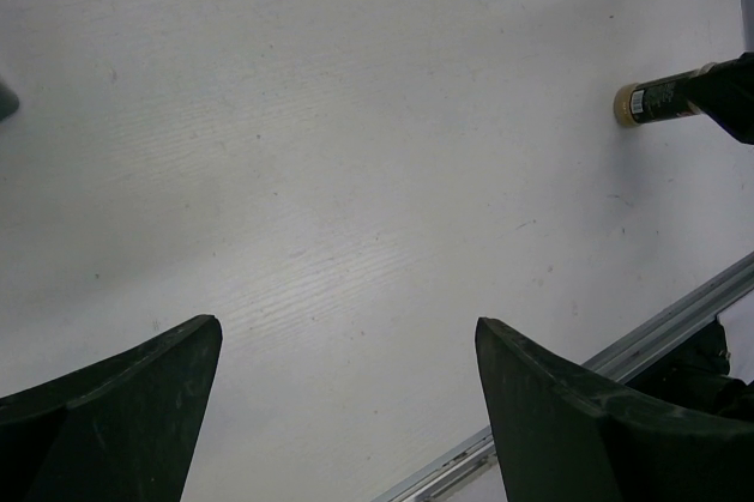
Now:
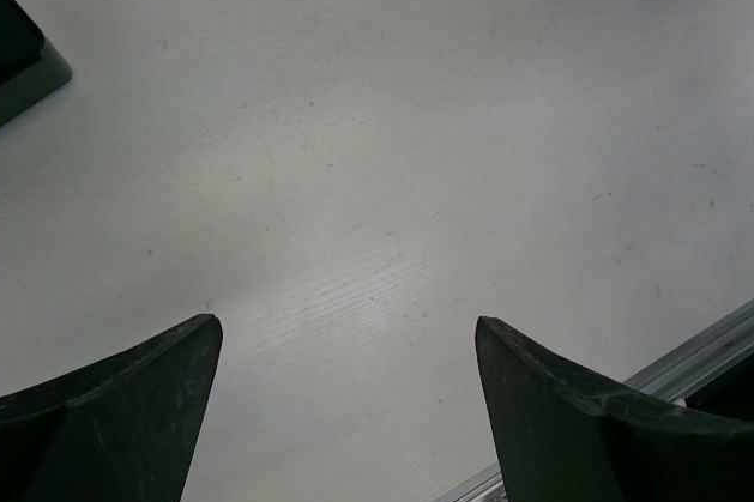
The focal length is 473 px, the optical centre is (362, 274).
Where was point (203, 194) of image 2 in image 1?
[151, 221]
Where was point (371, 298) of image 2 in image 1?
[312, 318]
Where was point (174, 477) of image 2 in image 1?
on the gripper
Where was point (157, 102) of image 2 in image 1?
[106, 132]
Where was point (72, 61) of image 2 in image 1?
[19, 92]
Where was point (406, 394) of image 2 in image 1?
[344, 406]
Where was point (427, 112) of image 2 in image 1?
[368, 145]
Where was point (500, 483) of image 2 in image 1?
[430, 484]
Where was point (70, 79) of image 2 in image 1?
[16, 109]
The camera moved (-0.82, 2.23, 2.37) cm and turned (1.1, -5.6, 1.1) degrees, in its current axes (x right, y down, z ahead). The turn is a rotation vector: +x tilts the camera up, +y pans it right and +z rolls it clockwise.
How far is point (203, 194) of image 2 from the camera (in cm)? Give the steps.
In image 1: (151, 221)
Lens distortion: small
With the camera's turn undone = (151, 221) rotated by (-1.1, 5.6, -1.1) degrees = (204, 235)
Shift in y = 235 - 194 = 41 px
Pixels from centre = 235 - 274 = -39 px
Depth = (focal length * move down - pixels from centre * move ahead) / shift = (473 * 2.23 - (-39) * 2.37) / 41 = (1054.79 - (-92.43)) / 41 = 1147.22 / 41 = 28.0 cm
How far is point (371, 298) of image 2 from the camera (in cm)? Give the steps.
In image 1: (312, 318)
Lens distortion: small
With the camera's turn undone = (312, 318) rotated by (-1.1, 5.6, -1.1) degrees = (359, 327)
Shift in y = 327 - 298 = 29 px
Pixels from centre = 327 - 274 = 53 px
Depth = (focal length * move down - pixels from centre * move ahead) / shift = (473 * 2.23 - 53 * 2.37) / 29 = (1054.79 - 125.61) / 29 = 929.18 / 29 = 32.0 cm
